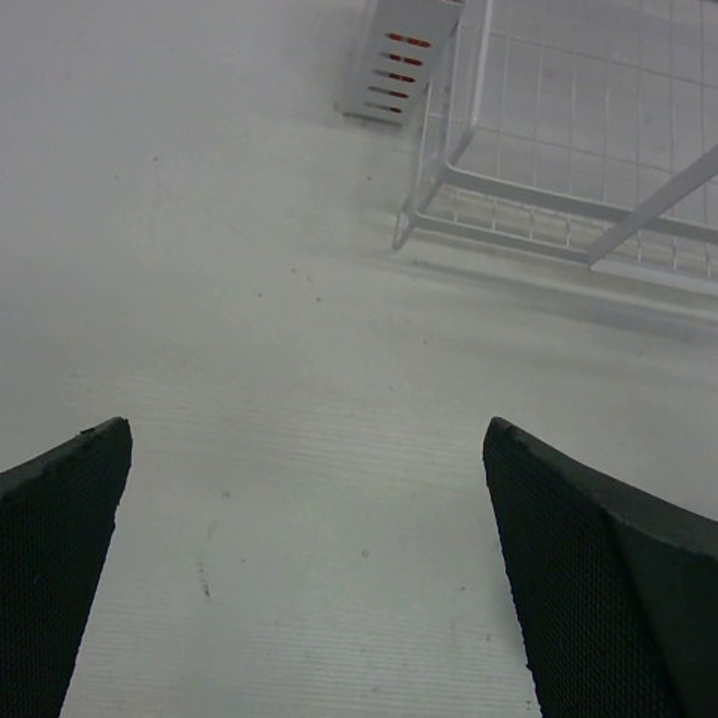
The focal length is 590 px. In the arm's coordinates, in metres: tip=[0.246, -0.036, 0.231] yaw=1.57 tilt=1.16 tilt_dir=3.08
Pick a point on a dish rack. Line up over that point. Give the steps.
Dish rack: at (623, 150)
Going straight down, the gripper lands at: (264, 515)
Gap right in the image ≈ 0.272 m
Gap up in the image ≈ 0.281 m
Image right, in the arm's axes = (cos(yaw), sin(yaw)) = (cos(1.57), sin(1.57)) = (0.001, 1.000)
Image up, in the arm's axes = (-sin(yaw), cos(yaw)) = (-1.000, 0.001)
Move = gap right × image right + gap up × image up = 0.272 × (0.001, 1.000) + 0.281 × (-1.000, 0.001) = (-0.281, 0.272) m
New position = tip + move = (0.246, -0.036) + (-0.281, 0.272) = (-0.035, 0.236) m
Length of the move = √((-0.281)² + 0.272²) = 0.391 m
Lined up already (within 0.02 m)? 0.391 ≥ 0.02, so no
